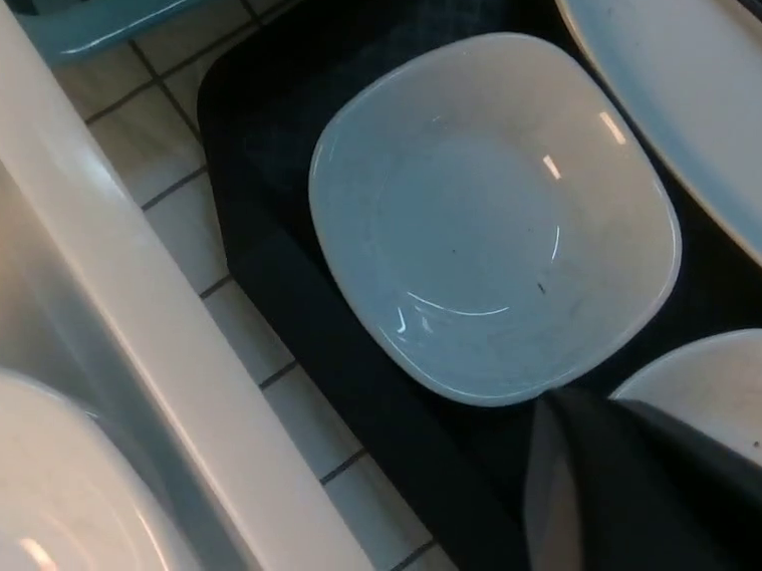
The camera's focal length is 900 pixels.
The estimated width of the plate at <500, 236> is 12.3 cm.
In this image, the depth of the plate at <500, 236> is roughly 34.6 cm.
